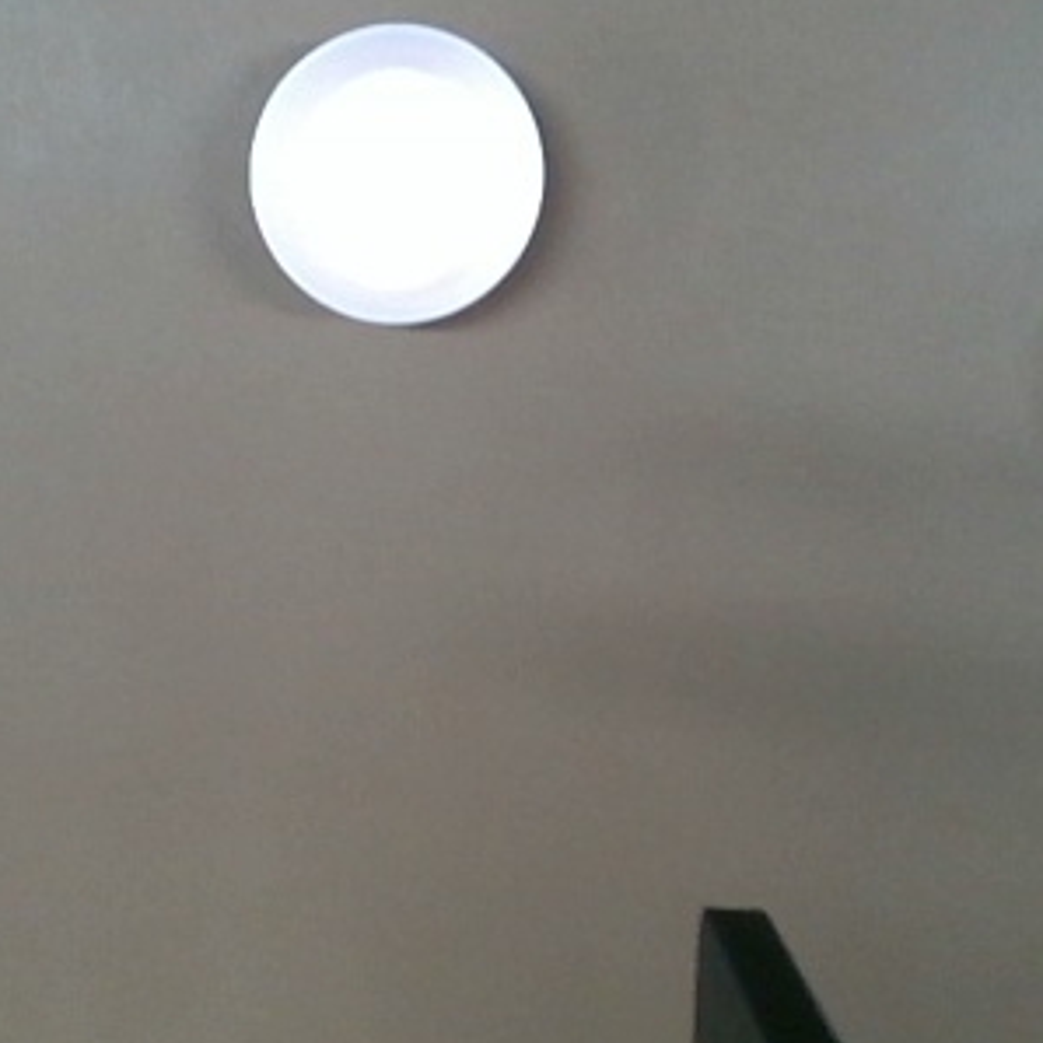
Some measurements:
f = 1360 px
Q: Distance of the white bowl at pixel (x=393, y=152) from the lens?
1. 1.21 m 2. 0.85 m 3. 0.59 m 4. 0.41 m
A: 3
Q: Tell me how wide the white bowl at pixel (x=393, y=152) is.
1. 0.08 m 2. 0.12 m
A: 2
